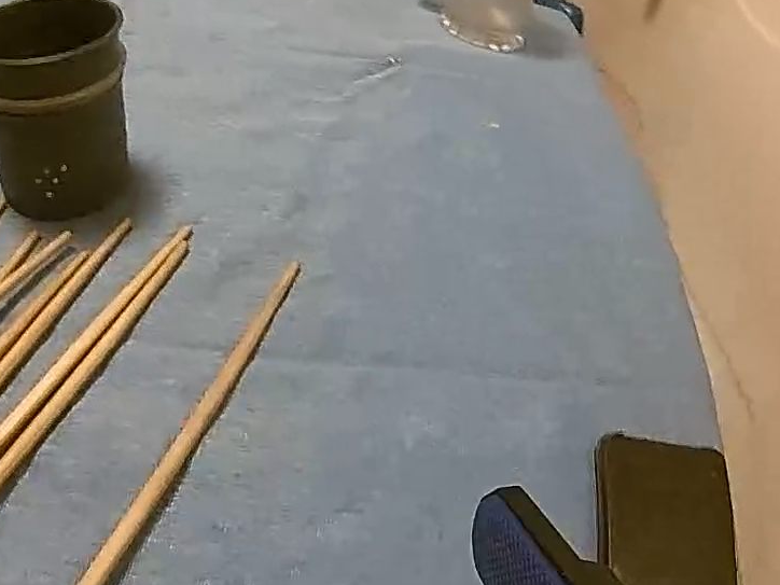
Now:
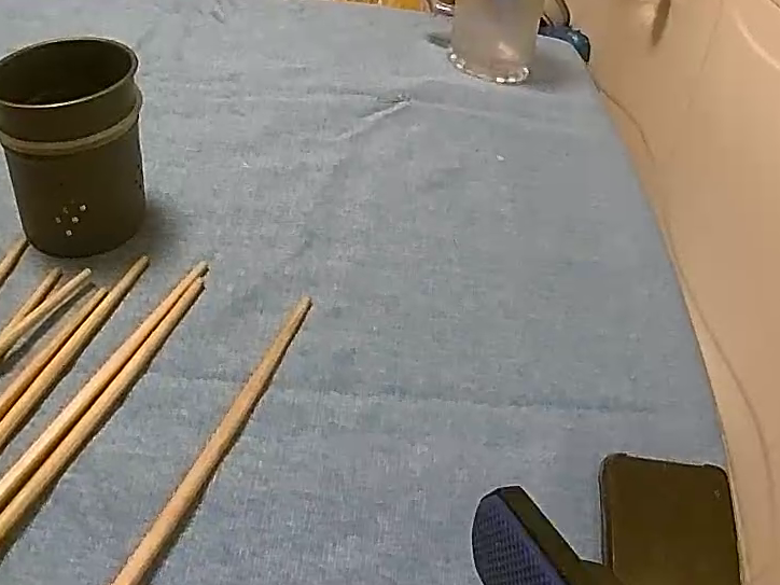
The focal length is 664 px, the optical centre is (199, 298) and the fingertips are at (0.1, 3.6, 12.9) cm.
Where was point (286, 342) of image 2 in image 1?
[274, 309]
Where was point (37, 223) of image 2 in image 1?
[16, 184]
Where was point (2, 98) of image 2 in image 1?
out of view
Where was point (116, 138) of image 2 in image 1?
[99, 96]
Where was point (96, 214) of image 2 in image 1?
[77, 176]
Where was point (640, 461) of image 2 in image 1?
[636, 441]
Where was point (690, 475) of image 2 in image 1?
[686, 457]
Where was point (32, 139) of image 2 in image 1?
[12, 97]
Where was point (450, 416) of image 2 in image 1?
[444, 386]
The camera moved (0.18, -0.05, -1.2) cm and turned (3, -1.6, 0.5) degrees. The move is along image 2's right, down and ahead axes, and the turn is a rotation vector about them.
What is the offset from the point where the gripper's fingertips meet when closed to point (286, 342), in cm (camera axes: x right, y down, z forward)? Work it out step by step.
Match in image 1: (274, 309)
Lens distortion: small
With the camera's turn undone = (274, 309) rotated by (-3, 1.6, -0.5) degrees = (293, 343)
Shift in x = 293 − 286 = 7 px, too small to triangulate
Depth ≈ 31.8 cm
Right of the camera = (x − centre x) × depth / focal length = (286 − 199) × 31.8 / 664 = 4.2 cm
Down from the camera = (y − centre y) × depth / focal length = (342 − 298) × 31.8 / 664 = 2.1 cm
From the fingertips = (right, down, depth) − fingertips = (4.2, 2.1, 31.8) − (0.1, 3.6, 12.9) = (4.1, -1.5, 18.9) cm
Would closing now pinch that exact spot? no
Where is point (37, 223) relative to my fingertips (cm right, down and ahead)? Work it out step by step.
Match in image 1: (16, 184)
Lens distortion: small
With the camera's turn undone = (16, 184) rotated by (-3, 1.6, -0.5) degrees = (36, 222)
Shift in x = 36 − 37 = -1 px, too small to triangulate
Depth ≈ 35.2 cm
Right of the camera ≈ -8.9 cm
Down from the camera ≈ -4.1 cm
From the fingertips = (right, down, depth) − fingertips = (-8.9, -4.1, 35.2) − (0.1, 3.6, 12.9) = (-9.0, -7.7, 22.3) cm
Would closing now pinch that exact spot? no
